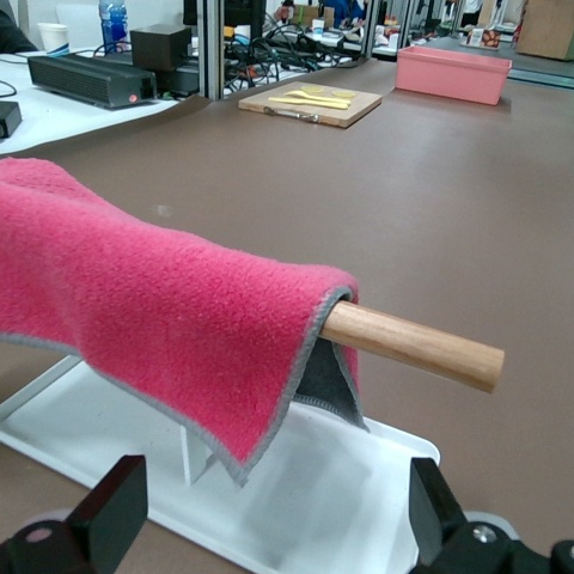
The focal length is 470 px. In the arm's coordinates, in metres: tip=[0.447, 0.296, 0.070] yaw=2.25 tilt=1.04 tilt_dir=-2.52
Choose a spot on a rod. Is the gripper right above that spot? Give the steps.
Rod: at (413, 344)
Where the gripper would land: (273, 573)
Error right in the picture ≈ 0.042 m
Error up in the picture ≈ 0.015 m
Picture right, in the arm's axes = (cos(yaw), sin(yaw)) = (cos(2.25), sin(2.25)) = (-0.628, 0.778)
Picture up, in the arm's axes = (-sin(yaw), cos(yaw)) = (-0.778, -0.628)
Move = error right · picture right + error up · picture up = 0.042 · (-0.628, 0.778) + 0.015 · (-0.778, -0.628) = (-0.038, 0.023) m
New position = tip + move = (0.447, 0.296) + (-0.038, 0.023) = (0.409, 0.319) m
Distance to move = √((-0.038)² + 0.023²) = 0.044 m
Lined up (within 0.02 m)? 0.044 ≥ 0.02, so no
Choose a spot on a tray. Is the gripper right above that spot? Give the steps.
Tray: at (317, 504)
Where the gripper would land: (273, 573)
Error right in the picture ≈ 0.021 m
Error up in the picture ≈ 0.033 m
Picture right, in the arm's axes = (cos(yaw), sin(yaw)) = (cos(2.25), sin(2.25)) = (-0.628, 0.778)
Picture up, in the arm's axes = (-sin(yaw), cos(yaw)) = (-0.778, -0.628)
Move = error right · picture right + error up · picture up = 0.021 · (-0.628, 0.778) + 0.033 · (-0.778, -0.628) = (-0.039, -0.004) m
New position = tip + move = (0.447, 0.296) + (-0.039, -0.004) = (0.408, 0.292) m
Distance to move = √((-0.039)² + (-0.004)²) = 0.039 m
Lined up (within 0.02 m)? 0.039 ≥ 0.02, so no
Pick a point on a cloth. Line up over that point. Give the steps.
Cloth: at (127, 300)
Where the gripper would land: (273, 573)
Error right in the picture ≈ -0.062 m
Error up in the picture ≈ 0.047 m
Picture right, in the arm's axes = (cos(yaw), sin(yaw)) = (cos(2.25), sin(2.25)) = (-0.628, 0.778)
Picture up, in the arm's axes = (-sin(yaw), cos(yaw)) = (-0.778, -0.628)
Move = error right · picture right + error up · picture up = -0.062 · (-0.628, 0.778) + 0.047 · (-0.778, -0.628) = (0.002, -0.078) m
New position = tip + move = (0.447, 0.296) + (0.002, -0.078) = (0.449, 0.218) m
Distance to move = √(0.002² + (-0.078)²) = 0.078 m
Lined up before moving (within 0.02 m)? 0.078 ≥ 0.02, so no
